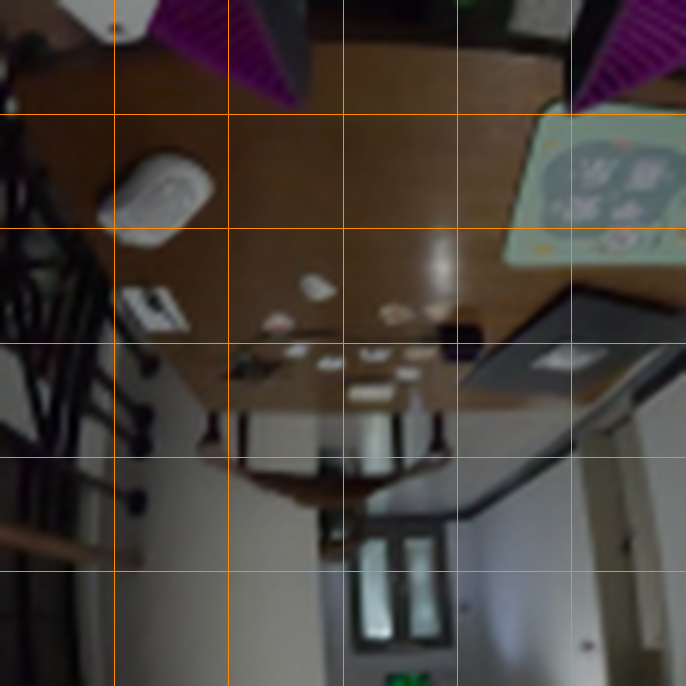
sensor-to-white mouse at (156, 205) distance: 1.3 feet.
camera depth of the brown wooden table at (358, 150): 1.3 feet.
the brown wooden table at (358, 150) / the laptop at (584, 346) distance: 1.5 feet.
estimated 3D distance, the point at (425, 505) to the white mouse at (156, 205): 22.2 feet.
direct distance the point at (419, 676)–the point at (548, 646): 9.2 feet.
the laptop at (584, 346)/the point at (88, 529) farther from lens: The point at (88, 529).
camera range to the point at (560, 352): 2.3 feet.
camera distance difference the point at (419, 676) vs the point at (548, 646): 6.7 feet.
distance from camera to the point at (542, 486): 15.3 feet.
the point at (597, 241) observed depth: 1.6 feet.
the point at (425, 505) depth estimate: 21.9 feet.
